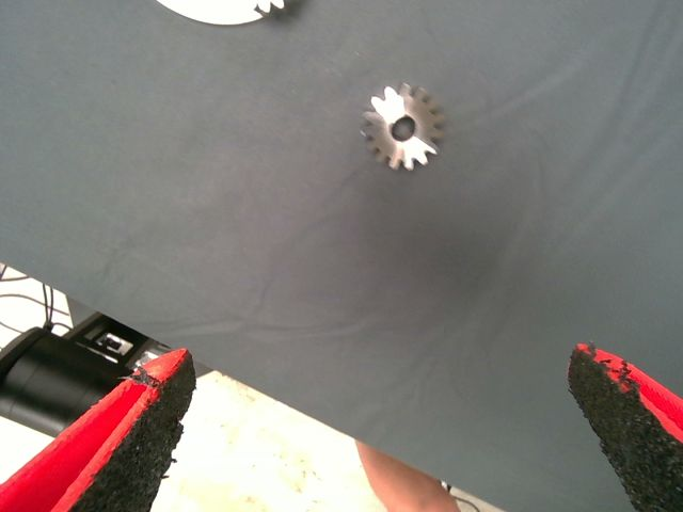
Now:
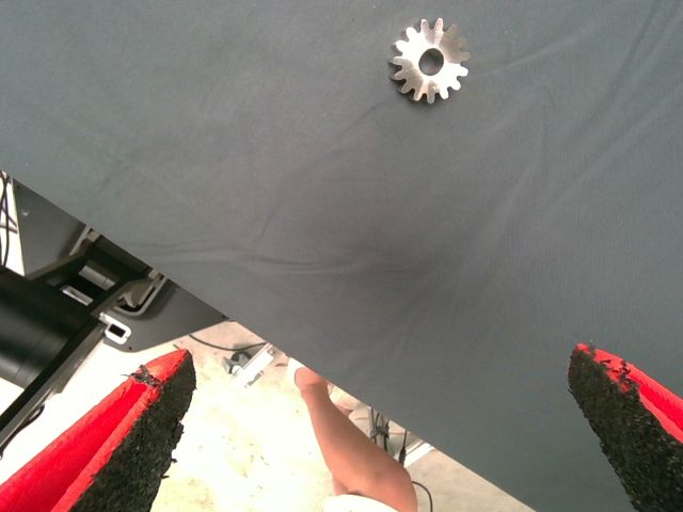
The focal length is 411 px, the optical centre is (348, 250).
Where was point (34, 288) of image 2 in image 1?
[71, 350]
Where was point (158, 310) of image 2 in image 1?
hidden
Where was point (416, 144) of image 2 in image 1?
[404, 203]
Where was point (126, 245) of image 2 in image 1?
[134, 325]
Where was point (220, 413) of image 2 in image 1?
[269, 432]
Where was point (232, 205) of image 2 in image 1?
[227, 279]
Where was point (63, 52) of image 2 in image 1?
[51, 159]
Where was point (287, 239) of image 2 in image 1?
[286, 306]
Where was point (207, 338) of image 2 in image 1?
hidden
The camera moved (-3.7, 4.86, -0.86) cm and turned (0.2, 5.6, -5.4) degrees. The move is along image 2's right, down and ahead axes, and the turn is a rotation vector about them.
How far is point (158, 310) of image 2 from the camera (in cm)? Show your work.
Same point in image 1: hidden, so can't triangulate
Estimated depth ≈ 93.9 cm
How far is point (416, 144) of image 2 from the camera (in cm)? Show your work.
Same point in image 1: (404, 203)
Lens distortion: small
Without the rotation = (404, 203) rotated by (-0.2, -5.6, 5.4) degrees = (368, 208)
Shift in y = 208 − 144 = 64 px
Pixels from centre = 208 − 250 = -42 px
Depth = (focal length × move down − pixels from centre × move ahead) ÷ shift = (411 × 4.86 − (-42) × (-0.86)) ÷ 64 = (1997.46 − 36.12) ÷ 64 = 1961.34 ÷ 64 = 30.6 cm
